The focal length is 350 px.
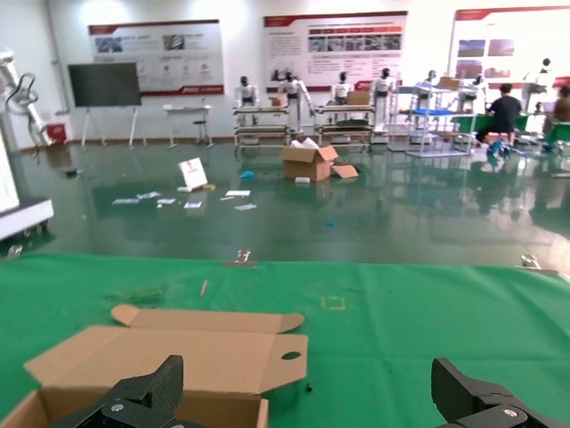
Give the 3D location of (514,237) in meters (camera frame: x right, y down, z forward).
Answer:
(1.922, 0.180, 2.923)

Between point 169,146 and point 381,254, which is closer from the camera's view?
point 381,254

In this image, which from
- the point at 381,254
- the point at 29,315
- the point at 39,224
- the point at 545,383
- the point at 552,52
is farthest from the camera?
the point at 552,52

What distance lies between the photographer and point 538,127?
6.47m

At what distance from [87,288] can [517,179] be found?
17.666 feet

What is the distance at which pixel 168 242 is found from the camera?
2.76 m

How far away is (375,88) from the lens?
680.1 cm

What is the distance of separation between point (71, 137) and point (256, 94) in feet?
12.60

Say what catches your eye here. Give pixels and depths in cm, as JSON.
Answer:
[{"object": "holed box", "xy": [227, 355], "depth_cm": 44.4}]

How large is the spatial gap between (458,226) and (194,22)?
591.0 cm

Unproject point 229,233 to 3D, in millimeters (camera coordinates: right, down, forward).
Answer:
(-482, 141, 2933)

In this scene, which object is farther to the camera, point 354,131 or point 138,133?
point 138,133

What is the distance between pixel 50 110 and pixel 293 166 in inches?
204.06

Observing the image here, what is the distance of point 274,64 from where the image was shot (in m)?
6.75

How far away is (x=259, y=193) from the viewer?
4.02 metres

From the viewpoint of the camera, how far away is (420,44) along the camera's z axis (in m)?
6.42

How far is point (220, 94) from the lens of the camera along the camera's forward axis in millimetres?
6900

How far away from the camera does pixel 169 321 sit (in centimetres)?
54.9
